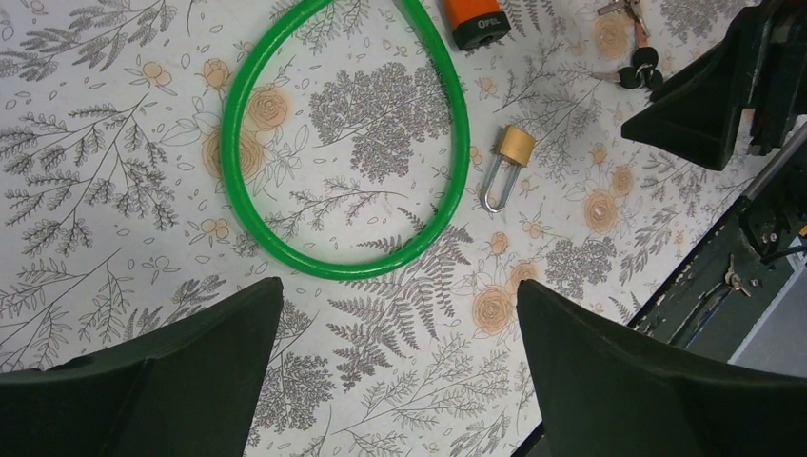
**How far ahead of your fingertips is the key at (626, 78), counting only the way the gripper faces, in cm?**
~28.8 centimeters

**How far would my fingertips travel in a straight line to get to the brass padlock, in cm?**
~23.5 centimeters

**Give the horizontal offset in the image from the fingertips to the key at (626, 78). Measure in cm.**
right: 21.7 centimeters

